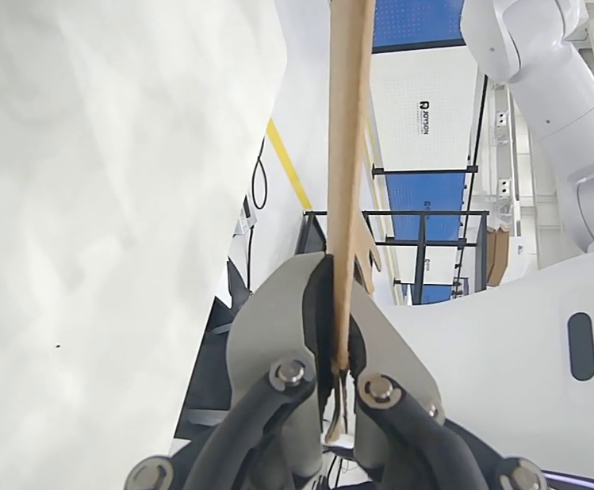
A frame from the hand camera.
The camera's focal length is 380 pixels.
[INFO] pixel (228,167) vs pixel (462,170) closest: pixel (228,167)
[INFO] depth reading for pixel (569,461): 0.313 meters
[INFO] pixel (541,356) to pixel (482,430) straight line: 0.109 meters
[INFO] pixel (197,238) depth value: 0.435 meters
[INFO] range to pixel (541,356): 0.358 meters
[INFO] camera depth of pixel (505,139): 4.371 meters
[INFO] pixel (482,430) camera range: 0.387 meters
